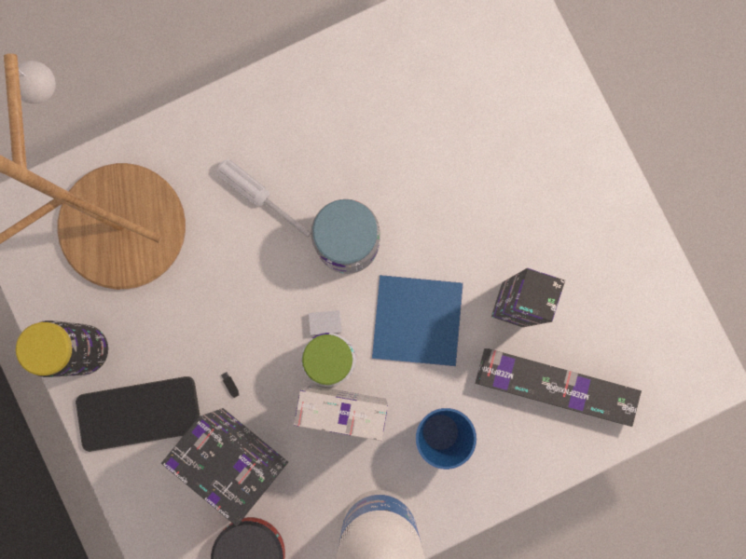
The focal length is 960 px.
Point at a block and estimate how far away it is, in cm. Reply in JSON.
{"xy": [324, 322], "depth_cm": 115.7}
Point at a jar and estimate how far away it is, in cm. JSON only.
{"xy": [346, 236], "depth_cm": 107.2}
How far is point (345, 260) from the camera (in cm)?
107.0
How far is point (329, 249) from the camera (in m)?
1.07
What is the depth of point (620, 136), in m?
1.19
